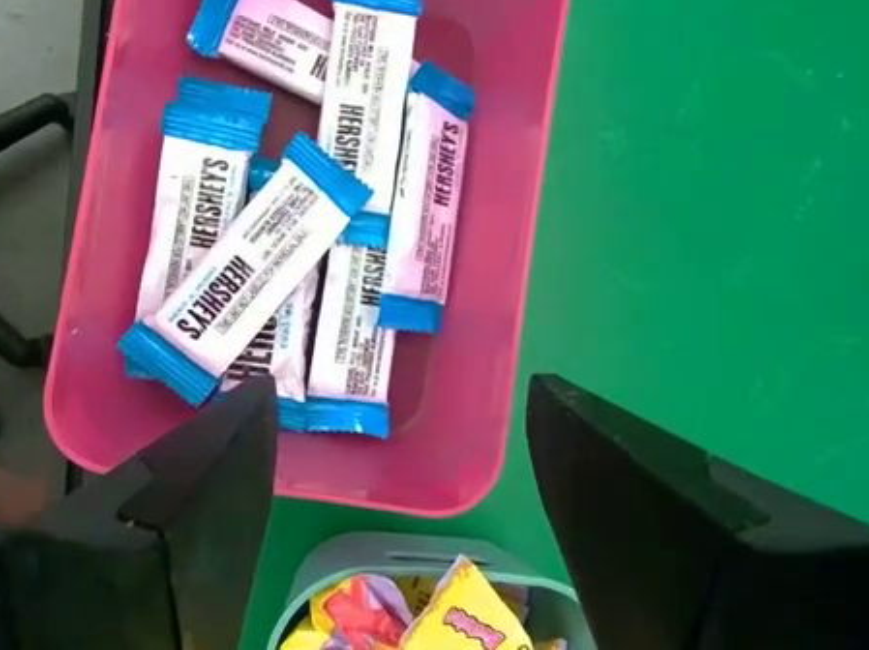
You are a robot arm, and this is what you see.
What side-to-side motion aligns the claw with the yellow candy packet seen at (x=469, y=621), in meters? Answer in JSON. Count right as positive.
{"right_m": 0.024}

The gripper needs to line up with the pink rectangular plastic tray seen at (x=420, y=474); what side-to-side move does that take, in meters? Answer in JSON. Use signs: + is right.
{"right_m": 0.012}

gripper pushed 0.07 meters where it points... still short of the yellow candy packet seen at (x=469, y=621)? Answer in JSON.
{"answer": false}

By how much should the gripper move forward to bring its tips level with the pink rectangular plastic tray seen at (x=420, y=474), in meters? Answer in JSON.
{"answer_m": 0.073}

